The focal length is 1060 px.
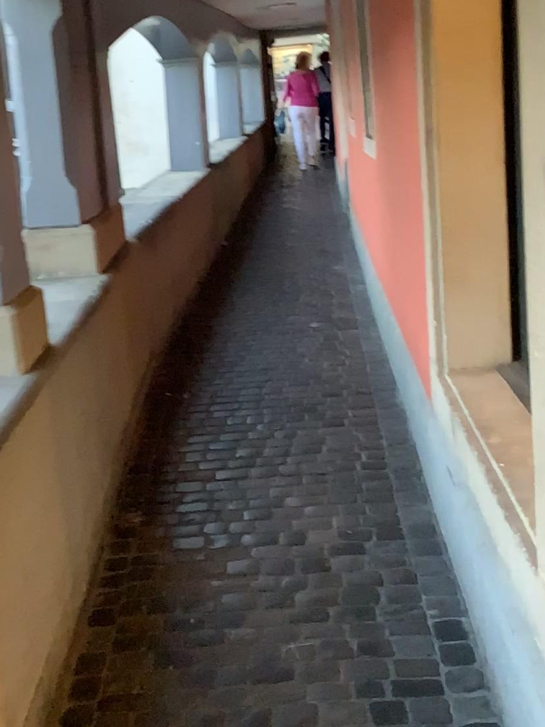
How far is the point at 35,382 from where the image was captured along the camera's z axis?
105 inches

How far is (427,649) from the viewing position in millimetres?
2607

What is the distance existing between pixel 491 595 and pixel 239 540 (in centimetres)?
113

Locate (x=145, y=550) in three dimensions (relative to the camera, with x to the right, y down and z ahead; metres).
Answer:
(-0.38, 0.56, 3.22)

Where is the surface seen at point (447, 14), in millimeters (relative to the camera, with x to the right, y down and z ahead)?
(484, -962, 2895)

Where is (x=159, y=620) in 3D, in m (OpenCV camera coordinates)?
(-0.30, 0.67, 2.83)

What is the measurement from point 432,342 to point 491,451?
0.81m

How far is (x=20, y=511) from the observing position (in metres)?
2.32

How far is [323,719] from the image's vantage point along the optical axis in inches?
93.8

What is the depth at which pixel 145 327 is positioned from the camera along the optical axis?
459 cm

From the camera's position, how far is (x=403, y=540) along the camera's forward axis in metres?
3.17

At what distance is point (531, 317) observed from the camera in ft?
5.41

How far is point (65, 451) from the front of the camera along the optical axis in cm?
285

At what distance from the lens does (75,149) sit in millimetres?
3947
